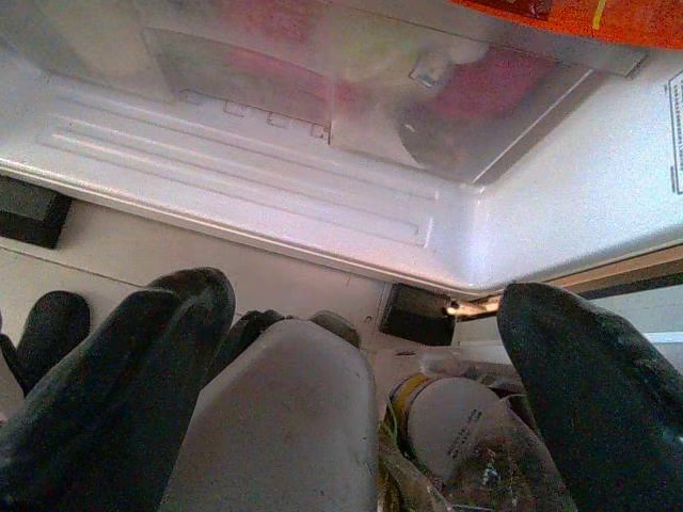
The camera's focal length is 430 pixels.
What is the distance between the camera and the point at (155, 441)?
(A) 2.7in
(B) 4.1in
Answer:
(A)
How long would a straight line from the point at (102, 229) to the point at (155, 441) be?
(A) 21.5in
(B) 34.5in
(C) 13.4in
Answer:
(A)
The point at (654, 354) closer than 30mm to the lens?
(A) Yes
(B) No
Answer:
(B)
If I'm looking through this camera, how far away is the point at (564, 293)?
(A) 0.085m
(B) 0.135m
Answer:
(A)
